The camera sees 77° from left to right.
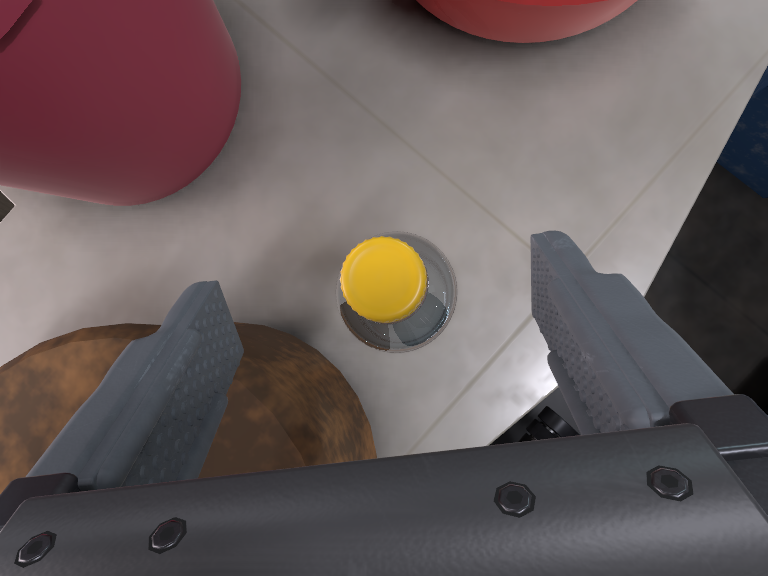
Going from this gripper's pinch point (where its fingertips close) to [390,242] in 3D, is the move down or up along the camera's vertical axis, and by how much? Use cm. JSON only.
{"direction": "up", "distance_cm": 1.9}

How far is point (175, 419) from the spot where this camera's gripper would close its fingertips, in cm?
6.7

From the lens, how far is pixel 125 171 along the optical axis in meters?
0.330

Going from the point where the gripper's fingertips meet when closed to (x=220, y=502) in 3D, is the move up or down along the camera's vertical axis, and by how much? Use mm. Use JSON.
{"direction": "down", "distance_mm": 26}

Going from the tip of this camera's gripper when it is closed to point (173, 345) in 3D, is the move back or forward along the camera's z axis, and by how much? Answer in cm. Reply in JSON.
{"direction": "back", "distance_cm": 3.3}

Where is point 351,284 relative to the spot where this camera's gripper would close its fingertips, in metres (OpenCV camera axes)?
(-0.010, -0.004, 0.019)

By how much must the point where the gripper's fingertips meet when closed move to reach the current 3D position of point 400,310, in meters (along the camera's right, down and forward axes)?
(0.008, 0.005, 0.017)

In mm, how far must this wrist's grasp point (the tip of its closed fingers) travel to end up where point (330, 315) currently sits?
242

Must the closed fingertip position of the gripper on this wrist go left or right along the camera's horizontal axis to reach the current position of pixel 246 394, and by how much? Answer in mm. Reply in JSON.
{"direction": "left", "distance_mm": 63}

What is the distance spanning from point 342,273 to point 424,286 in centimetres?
3.0

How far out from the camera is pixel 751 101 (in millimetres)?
937

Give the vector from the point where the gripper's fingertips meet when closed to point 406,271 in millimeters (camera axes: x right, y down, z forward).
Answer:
(10, -8, 18)

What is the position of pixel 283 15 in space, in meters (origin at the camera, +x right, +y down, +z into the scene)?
(-0.085, -0.231, 0.412)

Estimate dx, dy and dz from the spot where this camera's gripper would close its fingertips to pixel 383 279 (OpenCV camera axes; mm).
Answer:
(2, -6, 19)

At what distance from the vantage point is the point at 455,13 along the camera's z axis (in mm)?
364

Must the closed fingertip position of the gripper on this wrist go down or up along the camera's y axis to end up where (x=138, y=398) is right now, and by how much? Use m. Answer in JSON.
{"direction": "down", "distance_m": 0.021}

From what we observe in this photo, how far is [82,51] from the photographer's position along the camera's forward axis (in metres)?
0.225

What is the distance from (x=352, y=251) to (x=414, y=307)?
3.0cm

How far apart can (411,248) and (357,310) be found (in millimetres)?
29

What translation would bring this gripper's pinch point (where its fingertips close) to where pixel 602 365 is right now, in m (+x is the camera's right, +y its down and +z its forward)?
(0.043, 0.012, -0.062)
